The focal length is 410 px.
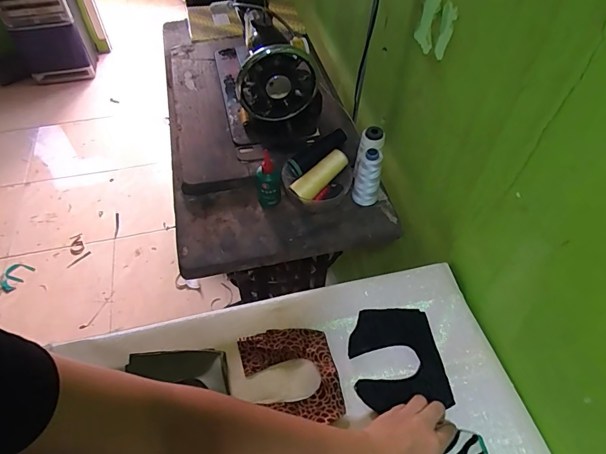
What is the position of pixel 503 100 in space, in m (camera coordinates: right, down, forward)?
(0.233, -0.148, 0.484)

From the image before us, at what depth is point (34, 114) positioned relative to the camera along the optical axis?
2.201 m

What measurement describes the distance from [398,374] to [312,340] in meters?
0.125

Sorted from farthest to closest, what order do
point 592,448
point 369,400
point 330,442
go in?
1. point 369,400
2. point 592,448
3. point 330,442

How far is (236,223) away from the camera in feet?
2.384

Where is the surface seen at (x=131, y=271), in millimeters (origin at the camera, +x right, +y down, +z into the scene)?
(-661, 171, 1553)

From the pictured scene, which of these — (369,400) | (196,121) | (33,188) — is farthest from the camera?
(33,188)

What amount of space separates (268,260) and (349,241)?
14.7cm

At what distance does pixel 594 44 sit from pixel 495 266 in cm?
28.3

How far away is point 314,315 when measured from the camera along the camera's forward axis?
606mm

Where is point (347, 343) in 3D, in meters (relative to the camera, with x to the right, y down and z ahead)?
(0.062, 0.166, 0.589)

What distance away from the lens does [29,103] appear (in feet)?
7.318

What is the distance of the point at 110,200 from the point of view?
179.9cm

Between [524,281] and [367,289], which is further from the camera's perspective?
[367,289]

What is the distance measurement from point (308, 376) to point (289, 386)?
29 millimetres

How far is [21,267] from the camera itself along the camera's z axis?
1559mm

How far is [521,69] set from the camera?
1.471 ft

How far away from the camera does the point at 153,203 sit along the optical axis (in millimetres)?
1787

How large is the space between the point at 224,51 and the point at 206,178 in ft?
1.458

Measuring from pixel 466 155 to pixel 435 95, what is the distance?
11.3cm

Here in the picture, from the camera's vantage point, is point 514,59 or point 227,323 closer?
point 514,59

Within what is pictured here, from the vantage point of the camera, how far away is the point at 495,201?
53.5 centimetres
